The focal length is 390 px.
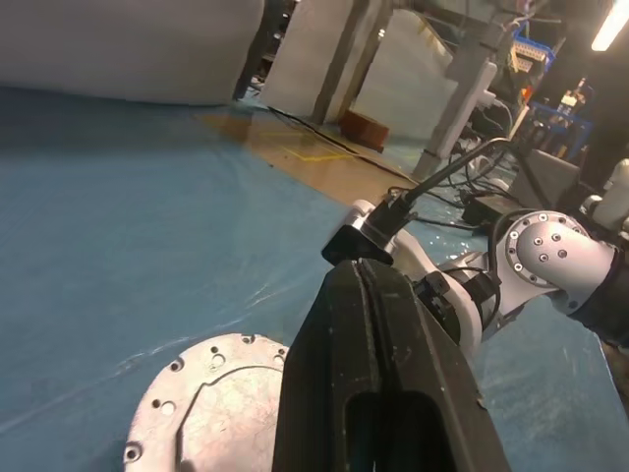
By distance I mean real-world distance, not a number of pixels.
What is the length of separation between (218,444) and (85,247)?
0.649 feet

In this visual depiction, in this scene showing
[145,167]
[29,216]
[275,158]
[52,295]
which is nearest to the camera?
[52,295]

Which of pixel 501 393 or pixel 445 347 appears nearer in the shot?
pixel 445 347

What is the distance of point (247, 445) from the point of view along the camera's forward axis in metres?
0.159

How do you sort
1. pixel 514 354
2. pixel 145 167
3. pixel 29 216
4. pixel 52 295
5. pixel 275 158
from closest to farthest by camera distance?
pixel 52 295 < pixel 29 216 < pixel 514 354 < pixel 145 167 < pixel 275 158

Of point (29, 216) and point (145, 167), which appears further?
point (145, 167)

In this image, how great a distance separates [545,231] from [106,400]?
0.891 ft

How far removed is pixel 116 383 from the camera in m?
0.196

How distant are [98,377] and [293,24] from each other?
0.863 metres

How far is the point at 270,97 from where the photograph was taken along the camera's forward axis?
0.931m

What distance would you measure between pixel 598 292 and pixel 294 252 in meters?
0.246

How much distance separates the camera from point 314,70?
0.947 m

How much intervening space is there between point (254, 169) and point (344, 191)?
0.499 feet

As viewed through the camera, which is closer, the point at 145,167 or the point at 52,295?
the point at 52,295

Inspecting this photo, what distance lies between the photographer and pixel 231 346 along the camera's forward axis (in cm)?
19.3

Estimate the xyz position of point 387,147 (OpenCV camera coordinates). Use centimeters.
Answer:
(21.5, -27.4, 115.7)

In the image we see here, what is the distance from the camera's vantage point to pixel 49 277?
0.797 ft

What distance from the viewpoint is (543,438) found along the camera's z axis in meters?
0.268

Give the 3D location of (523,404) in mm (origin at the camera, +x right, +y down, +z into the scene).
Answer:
(159, 128, 294)

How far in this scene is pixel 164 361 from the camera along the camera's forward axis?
0.218 meters

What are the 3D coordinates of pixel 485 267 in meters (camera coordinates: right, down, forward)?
(0.109, 0.019, 0.249)

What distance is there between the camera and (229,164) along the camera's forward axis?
1.804ft

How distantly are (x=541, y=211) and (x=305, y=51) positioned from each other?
0.796 metres
